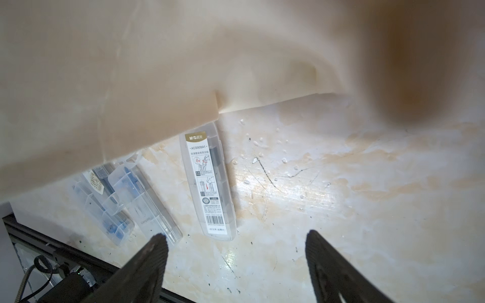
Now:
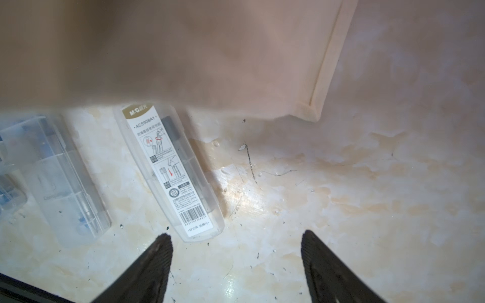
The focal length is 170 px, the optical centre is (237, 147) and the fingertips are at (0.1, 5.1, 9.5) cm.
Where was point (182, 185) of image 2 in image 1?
[212, 198]
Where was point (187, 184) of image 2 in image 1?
[216, 198]
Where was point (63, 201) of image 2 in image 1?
[151, 223]
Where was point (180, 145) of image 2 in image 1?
[218, 170]
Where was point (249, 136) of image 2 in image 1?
[258, 150]
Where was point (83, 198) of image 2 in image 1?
[161, 219]
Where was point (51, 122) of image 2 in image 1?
[134, 174]
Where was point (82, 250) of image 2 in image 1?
[170, 255]
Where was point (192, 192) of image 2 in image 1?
[218, 205]
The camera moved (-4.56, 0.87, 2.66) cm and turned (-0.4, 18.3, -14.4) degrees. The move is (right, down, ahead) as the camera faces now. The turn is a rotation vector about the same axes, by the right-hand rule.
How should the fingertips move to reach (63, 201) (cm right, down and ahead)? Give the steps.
In image 1: (151, 223)
Lens distortion: small, but non-square pixels can throw off triangulation
Estimated depth ≈ 15.1 cm
Right of the camera ≈ -15.5 cm
Down from the camera ≈ 4.5 cm
From the fingertips = (right, down, depth) − fingertips = (-15.5, 4.5, 15.1) − (0.1, 5.1, 9.5) = (-15.6, -0.6, 5.6) cm
Would closing now pinch that exact spot? no
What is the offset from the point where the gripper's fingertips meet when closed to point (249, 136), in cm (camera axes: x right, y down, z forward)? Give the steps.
In image 1: (258, 150)
Lens distortion: small
With the camera's turn undone = (258, 150) rotated by (0.4, -18.3, 14.4) degrees = (202, 147)
Shift in x = 202 − 249 = -47 px
Pixels from centre = 202 − 237 = -35 px
Depth = (focal length × move right − pixels from centre × move ahead) / shift = (170 × (-4.56) − (-35) × 2.66) / (-47) = (-775.2 − (-93.1)) / (-47) = -682.1 / (-47) = 14.5 cm
Right of the camera ≈ 1.1 cm
Down from the camera ≈ -0.8 cm
From the fingertips = (right, down, depth) − fingertips = (1.1, -0.8, 14.5) − (0.1, 5.1, 9.5) = (1.0, -5.9, 5.0) cm
Would closing now pinch that exact spot? no
